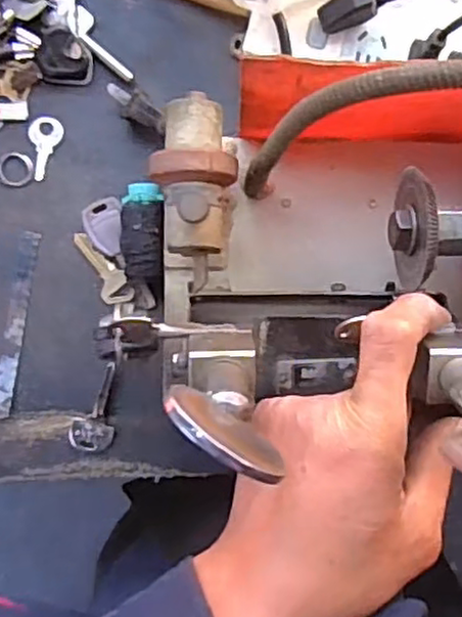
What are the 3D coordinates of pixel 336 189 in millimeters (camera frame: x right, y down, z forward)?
(60, -67, 390)

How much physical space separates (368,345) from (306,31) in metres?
0.21

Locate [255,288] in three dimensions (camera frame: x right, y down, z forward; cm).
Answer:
(1.4, -1.2, 38.9)

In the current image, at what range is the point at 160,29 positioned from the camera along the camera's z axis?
43.0 cm

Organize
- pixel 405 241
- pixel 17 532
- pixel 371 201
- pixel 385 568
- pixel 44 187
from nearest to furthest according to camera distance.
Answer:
pixel 385 568, pixel 405 241, pixel 371 201, pixel 44 187, pixel 17 532

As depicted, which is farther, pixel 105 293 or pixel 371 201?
pixel 105 293

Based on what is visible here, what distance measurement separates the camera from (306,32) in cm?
40.4

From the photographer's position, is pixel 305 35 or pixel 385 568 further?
pixel 305 35

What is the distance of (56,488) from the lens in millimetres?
1224

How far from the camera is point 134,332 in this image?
30.9cm

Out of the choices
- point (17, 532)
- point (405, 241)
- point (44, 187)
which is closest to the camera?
point (405, 241)

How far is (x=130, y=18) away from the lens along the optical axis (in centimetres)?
42.7

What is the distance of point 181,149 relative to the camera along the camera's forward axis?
0.981ft

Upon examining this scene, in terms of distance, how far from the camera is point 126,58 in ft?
1.40

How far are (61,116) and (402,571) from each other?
313 mm

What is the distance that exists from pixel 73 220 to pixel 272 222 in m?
0.12

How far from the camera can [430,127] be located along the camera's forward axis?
36.8 cm

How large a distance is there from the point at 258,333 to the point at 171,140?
97mm

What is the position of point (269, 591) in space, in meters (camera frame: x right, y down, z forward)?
(0.016, 0.110, 0.282)

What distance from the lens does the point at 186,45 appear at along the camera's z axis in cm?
43.1

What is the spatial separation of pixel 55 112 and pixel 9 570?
0.97 metres

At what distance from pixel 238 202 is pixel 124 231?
0.07 m
